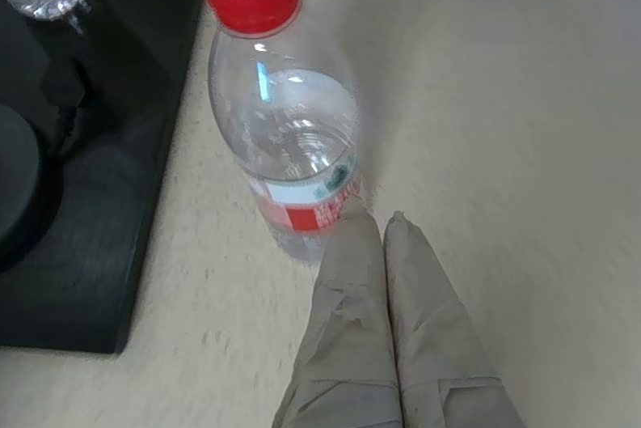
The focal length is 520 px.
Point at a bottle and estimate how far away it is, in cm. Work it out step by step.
Pixel: (281, 88)
Endpoints: (218, 127), (354, 95)
Apparent size = √((354 − 218)² + (127 − 95)²) = 140 px
Physical size ≈ 5.6 cm
Depth = focal length × physical size / apparent size = 520 × 5.6 / 140 = 20.8 cm
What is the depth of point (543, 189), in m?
0.323
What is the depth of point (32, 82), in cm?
40.6
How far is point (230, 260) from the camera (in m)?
0.335
